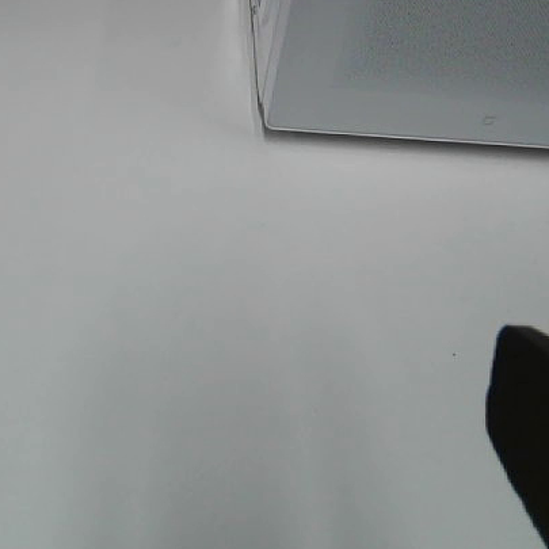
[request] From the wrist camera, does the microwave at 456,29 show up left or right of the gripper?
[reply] right
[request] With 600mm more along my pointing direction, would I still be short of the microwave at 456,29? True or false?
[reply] false
